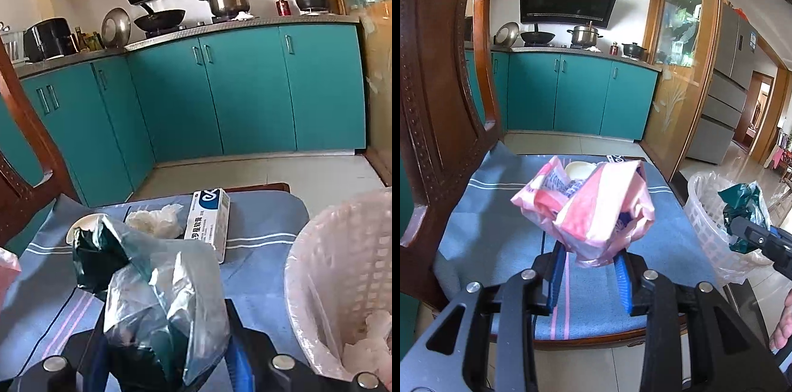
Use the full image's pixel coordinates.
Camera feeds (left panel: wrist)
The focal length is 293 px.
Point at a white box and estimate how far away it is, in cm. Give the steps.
Pixel: (210, 219)
Edges: (186, 221), (228, 227)
Size in the image = √((228 - 186)² + (227 - 221)²) = 42 px
Actual size ≈ 5.4 cm
Depth = focal length · actual size / size in the image = 293 · 5.4 / 42 = 37.7 cm
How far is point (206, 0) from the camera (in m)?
1.312
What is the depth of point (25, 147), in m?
0.827
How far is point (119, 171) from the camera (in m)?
1.383
